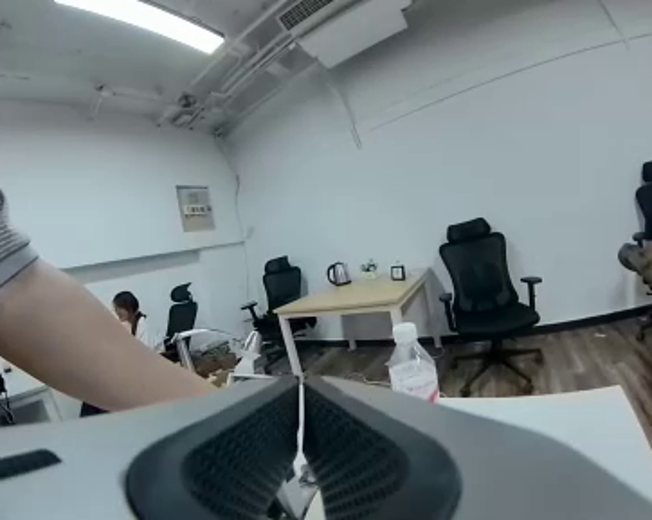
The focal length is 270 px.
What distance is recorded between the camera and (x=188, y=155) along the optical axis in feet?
9.63

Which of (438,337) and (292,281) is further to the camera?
(292,281)

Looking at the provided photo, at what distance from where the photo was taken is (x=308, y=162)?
2.87m

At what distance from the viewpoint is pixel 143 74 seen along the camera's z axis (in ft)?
6.66

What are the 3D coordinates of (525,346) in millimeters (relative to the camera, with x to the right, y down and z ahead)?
(1573, 682, 1881)

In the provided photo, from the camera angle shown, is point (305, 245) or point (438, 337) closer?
point (438, 337)

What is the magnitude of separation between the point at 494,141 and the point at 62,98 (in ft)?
12.95

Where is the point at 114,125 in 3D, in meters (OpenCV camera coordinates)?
(-2.202, -1.425, 2.172)

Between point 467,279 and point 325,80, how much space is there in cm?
244.6

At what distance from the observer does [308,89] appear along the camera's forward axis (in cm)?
273.3

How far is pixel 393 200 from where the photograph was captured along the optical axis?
247.0cm

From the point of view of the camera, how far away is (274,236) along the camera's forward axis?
325.4cm

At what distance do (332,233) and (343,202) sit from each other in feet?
1.12

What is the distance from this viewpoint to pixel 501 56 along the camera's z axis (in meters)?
1.76

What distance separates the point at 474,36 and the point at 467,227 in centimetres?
170.2

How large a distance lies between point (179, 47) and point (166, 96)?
21.36 inches

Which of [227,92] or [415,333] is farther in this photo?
[227,92]

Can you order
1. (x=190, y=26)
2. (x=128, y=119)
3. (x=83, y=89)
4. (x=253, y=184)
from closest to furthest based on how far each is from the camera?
1. (x=190, y=26)
2. (x=83, y=89)
3. (x=128, y=119)
4. (x=253, y=184)

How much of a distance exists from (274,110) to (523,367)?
3512mm

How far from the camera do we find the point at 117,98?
6.730 feet

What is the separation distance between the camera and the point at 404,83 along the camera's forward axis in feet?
7.34

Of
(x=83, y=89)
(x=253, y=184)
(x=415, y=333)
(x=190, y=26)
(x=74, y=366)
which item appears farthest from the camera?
(x=253, y=184)

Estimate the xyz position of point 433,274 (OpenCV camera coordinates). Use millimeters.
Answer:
(954, 131, 2367)
